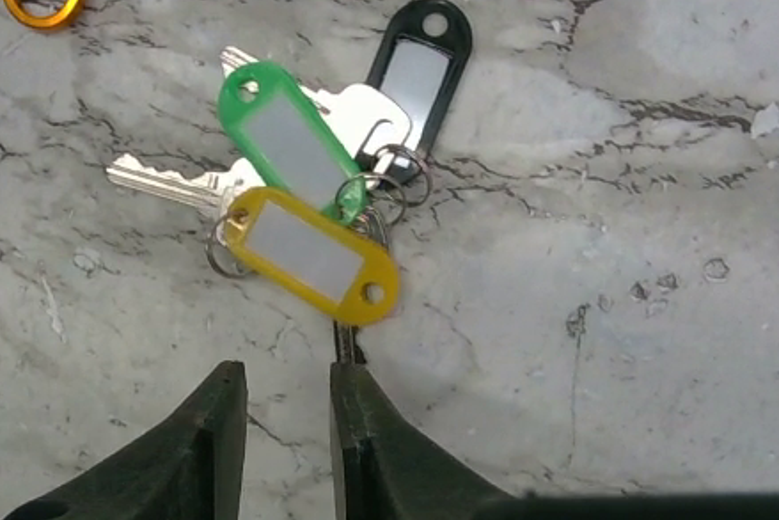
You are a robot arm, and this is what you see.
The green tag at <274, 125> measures 2.1 cm across.
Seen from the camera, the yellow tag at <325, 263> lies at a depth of 17.9 cm.
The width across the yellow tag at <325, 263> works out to 2.1 cm.
